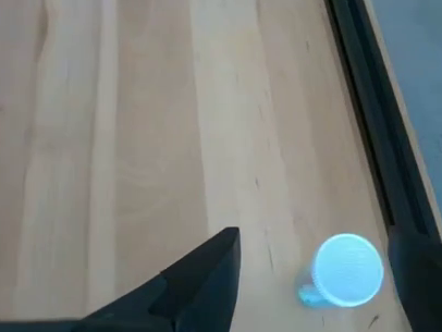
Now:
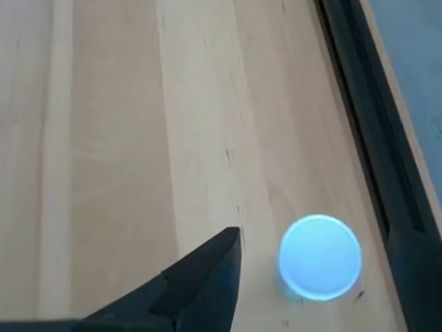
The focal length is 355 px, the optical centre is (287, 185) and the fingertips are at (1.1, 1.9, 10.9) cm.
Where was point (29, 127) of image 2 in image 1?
[79, 152]
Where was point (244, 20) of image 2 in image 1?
[272, 55]
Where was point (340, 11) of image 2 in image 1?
[358, 46]
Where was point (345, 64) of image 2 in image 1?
[362, 94]
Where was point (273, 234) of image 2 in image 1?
[299, 256]
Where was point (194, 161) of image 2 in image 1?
[226, 188]
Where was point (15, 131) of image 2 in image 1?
[67, 154]
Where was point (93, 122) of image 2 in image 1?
[136, 148]
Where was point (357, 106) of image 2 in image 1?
[374, 137]
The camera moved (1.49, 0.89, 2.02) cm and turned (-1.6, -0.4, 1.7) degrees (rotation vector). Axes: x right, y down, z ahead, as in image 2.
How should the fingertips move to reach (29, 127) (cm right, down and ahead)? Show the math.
Same point in image 1: (79, 152)
Lens distortion: small
With the camera's turn undone = (79, 152) rotated by (1.6, 0.4, -1.7) degrees = (81, 148)
Shift in x = 81 − 29 = 52 px
Pixels from centre = 81 − 287 = -206 px
Depth = (focal length × move right − pixels from centre × move ahead) ÷ shift = (355 × 1.49 − (-206) × 2.02) ÷ 52 = (528.95 − (-416.12)) ÷ 52 = 945.07 ÷ 52 = 18.2 cm
Right of the camera ≈ -13.4 cm
Down from the camera ≈ -3.0 cm
Offset = (right, down, depth) − fingertips = (-13.4, -3.0, 18.2) − (1.1, 1.9, 10.9) = (-14.5, -4.9, 7.3) cm
Would the fingertips close on that exact spot? no
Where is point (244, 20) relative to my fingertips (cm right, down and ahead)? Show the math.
Same point in image 1: (272, 55)
Lens distortion: small
With the camera's turn undone = (272, 55) rotated by (1.6, 0.4, -1.7) degrees = (270, 44)
Shift in x = 270 − 244 = 26 px
Pixels from centre = 270 − 287 = -17 px
Depth = (focal length × move right − pixels from centre × move ahead) ÷ shift = (355 × 1.49 − (-17) × 2.02) ÷ 26 = (528.95 − (-34.34)) ÷ 26 = 563.29 ÷ 26 = 21.7 cm
Right of the camera = (x − centre x) × depth ÷ focal length = (244 − 287) × 21.7 ÷ 355 = -2.6 cm
Down from the camera = (y − centre y) × depth ÷ focal length = (20 − 185) × 21.7 ÷ 355 = -10.1 cm
Offset = (right, down, depth) − fingertips = (-2.6, -10.1, 21.7) − (1.1, 1.9, 10.9) = (-3.7, -12.0, 10.8) cm
Would the fingertips close on that exact spot? no
